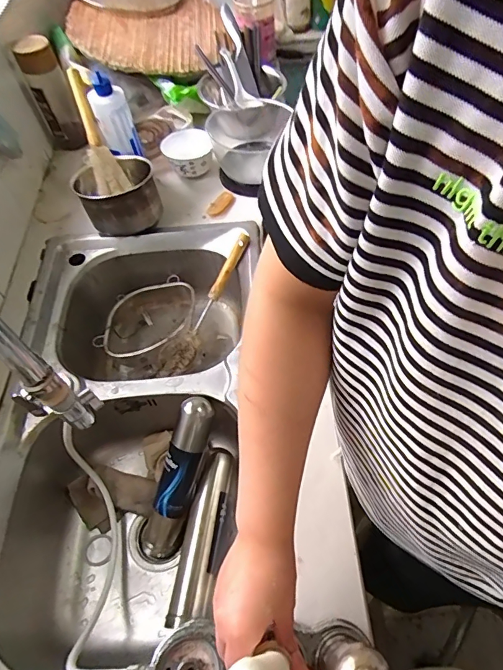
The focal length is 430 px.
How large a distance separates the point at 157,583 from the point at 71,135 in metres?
0.994

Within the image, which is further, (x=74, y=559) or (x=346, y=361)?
(x=74, y=559)

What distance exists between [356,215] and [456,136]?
0.071 m

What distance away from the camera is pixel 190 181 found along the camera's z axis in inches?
37.61

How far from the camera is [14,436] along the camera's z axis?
649mm

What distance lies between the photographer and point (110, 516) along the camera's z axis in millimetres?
715

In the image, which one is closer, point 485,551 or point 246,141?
point 485,551

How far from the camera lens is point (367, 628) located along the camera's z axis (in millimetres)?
457

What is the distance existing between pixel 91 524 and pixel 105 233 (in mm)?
519

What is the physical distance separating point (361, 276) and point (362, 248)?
0.067 ft

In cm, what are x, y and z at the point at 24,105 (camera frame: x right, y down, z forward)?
(-46.7, -47.6, 97.5)

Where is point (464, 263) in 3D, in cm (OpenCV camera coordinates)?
(10.3, -3.4, 19.7)

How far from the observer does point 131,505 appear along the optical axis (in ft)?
2.381

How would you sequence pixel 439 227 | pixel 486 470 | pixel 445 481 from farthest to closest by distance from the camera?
pixel 445 481 > pixel 486 470 > pixel 439 227

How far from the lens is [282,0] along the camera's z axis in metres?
1.198

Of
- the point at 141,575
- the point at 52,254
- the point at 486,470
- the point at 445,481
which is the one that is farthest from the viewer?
the point at 52,254

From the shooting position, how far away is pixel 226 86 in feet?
3.289

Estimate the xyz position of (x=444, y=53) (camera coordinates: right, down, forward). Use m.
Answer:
(0.078, -0.112, 0.170)

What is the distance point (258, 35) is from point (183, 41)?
177mm

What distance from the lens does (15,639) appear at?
20.59 inches

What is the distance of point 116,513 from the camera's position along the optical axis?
2.396 feet

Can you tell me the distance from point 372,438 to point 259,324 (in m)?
0.133
